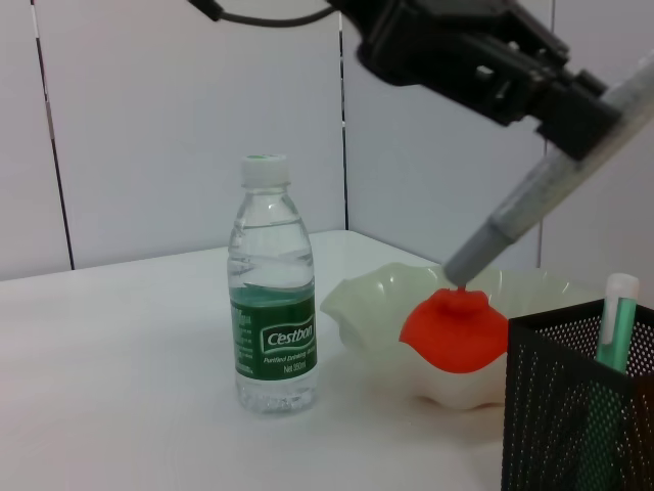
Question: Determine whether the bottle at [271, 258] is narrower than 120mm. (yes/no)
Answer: yes

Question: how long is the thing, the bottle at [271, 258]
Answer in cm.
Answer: It's about 17.5cm long.

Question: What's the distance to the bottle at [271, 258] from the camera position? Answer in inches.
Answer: The bottle at [271, 258] sits about 16.0in away.

